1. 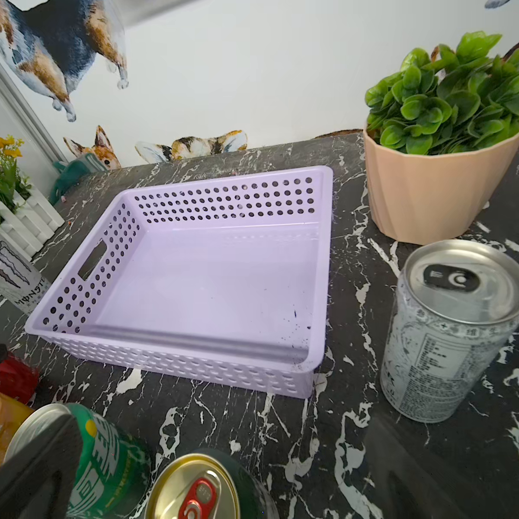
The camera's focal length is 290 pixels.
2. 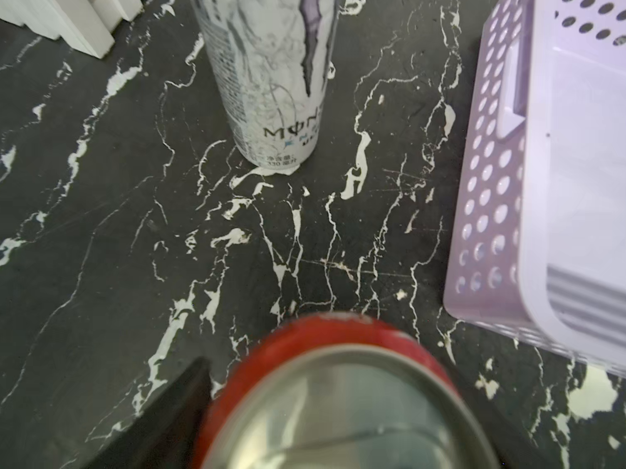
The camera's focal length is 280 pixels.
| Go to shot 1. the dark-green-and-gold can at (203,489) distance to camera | 16.1 centimeters. |
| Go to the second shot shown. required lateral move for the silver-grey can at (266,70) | Left. |
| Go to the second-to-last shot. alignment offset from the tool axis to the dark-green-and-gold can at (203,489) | Left 1.2 centimeters; down 8.9 centimeters. |
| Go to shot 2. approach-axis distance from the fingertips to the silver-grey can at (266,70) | 5.3 centimeters. |
